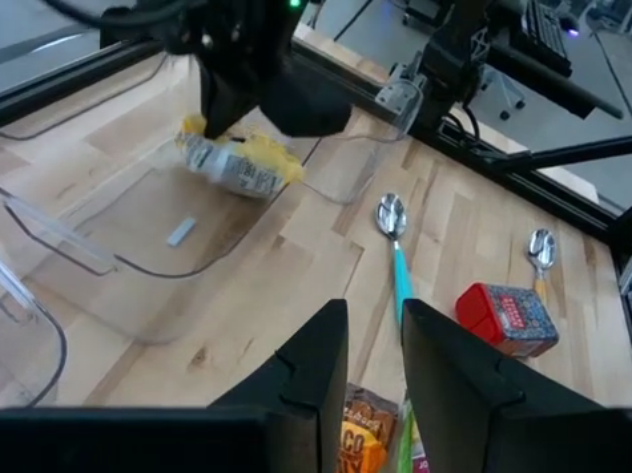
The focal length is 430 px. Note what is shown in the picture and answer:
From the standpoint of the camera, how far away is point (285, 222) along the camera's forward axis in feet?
1.512

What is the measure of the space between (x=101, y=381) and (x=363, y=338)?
214 mm

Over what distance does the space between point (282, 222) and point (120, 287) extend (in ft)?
0.563

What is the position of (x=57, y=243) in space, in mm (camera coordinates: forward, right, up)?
(359, -210, -6)

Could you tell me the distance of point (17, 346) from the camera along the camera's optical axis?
30.0 cm

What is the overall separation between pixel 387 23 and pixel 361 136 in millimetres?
3272

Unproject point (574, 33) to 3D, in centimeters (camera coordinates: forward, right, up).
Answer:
(130.3, 80.9, 63.6)

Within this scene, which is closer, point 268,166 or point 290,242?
point 268,166

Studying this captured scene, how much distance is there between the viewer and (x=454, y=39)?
56.5cm

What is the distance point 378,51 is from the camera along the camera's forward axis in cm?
301.6

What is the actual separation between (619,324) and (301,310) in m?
0.440

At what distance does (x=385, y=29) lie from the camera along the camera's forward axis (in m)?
3.333

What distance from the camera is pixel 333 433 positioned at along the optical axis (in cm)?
7.4

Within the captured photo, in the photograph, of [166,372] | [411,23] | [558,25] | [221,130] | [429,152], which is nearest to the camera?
[166,372]

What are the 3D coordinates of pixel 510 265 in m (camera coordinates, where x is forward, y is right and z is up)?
(0.546, 0.253, -0.037)

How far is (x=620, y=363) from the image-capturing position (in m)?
0.493

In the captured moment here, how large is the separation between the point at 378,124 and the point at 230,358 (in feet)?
1.491

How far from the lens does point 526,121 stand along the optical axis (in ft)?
10.140

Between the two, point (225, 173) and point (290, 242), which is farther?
point (290, 242)

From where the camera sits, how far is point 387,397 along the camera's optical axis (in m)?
0.364

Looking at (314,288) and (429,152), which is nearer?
(314,288)

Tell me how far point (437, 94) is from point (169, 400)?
0.549 m

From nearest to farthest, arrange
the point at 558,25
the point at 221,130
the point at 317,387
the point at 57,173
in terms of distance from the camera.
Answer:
1. the point at 317,387
2. the point at 221,130
3. the point at 57,173
4. the point at 558,25
